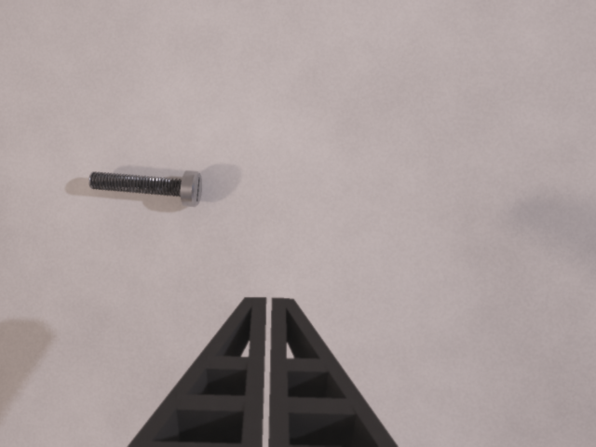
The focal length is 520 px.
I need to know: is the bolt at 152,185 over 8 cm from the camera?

yes

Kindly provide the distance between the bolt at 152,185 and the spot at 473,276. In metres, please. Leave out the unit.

0.086

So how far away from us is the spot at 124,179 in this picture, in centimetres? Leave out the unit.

13.4

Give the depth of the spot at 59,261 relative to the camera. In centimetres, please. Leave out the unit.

14.2

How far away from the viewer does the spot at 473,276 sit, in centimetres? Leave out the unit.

13.6

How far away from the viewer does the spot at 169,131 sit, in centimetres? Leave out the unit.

14.1

